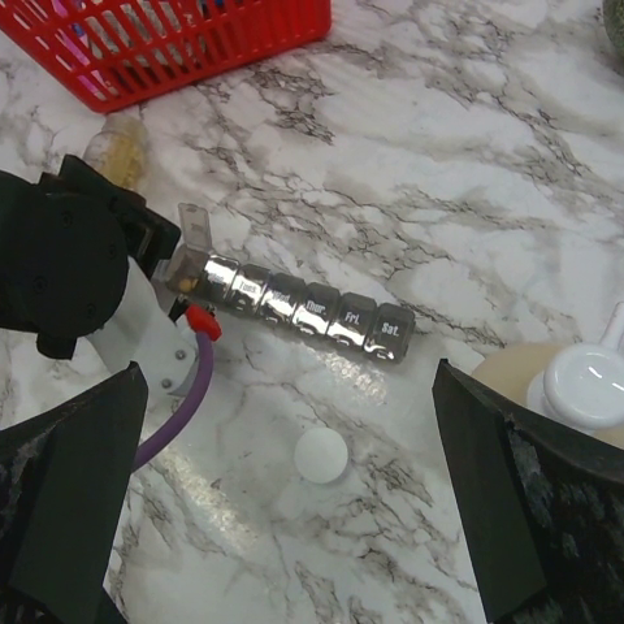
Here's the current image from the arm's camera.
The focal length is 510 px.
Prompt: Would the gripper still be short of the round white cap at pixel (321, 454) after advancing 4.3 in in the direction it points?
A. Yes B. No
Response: B

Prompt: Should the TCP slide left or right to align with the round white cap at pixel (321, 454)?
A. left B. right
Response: B

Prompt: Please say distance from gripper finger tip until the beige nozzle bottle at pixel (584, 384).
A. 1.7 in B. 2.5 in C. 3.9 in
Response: C

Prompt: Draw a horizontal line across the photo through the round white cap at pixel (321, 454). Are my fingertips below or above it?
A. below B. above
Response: B

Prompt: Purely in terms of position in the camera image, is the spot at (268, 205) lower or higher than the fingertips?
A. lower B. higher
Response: B

